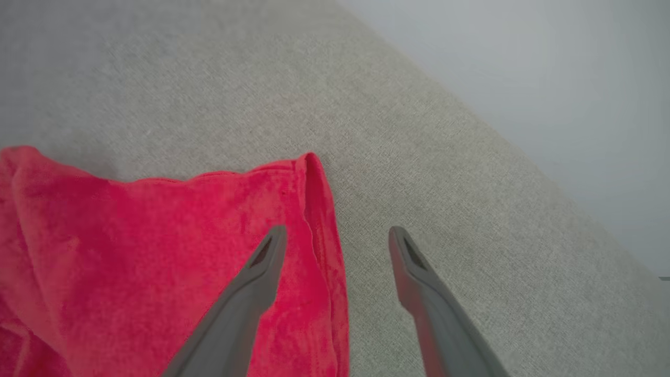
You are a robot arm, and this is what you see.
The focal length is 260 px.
How far back from the lens is the spot at pixel 323,253? Reply in plain English. Close to 18.7 cm.
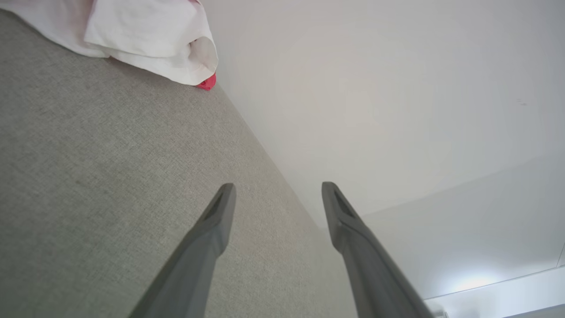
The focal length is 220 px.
How far back from the lens is the spot at pixel 97,145? Reply in plain English. Close to 15.2 cm.
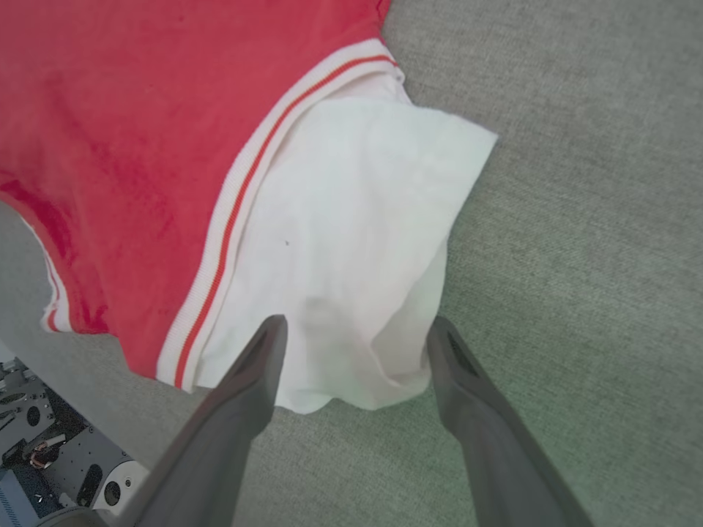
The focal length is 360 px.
How far back from the lens is the spot at pixel 14,157? Reply in plain English. Close to 19.5 cm.
